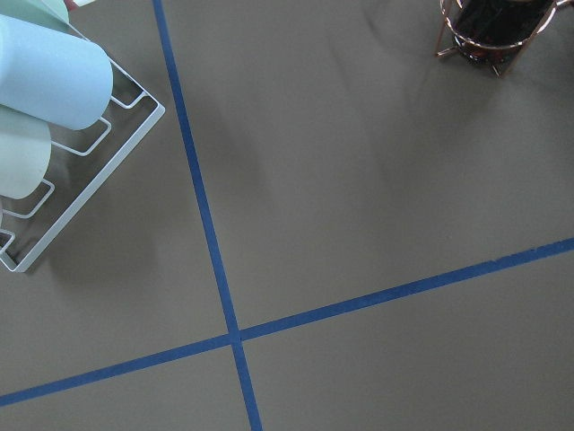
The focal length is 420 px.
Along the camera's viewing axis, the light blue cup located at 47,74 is 30.6 centimetres out.
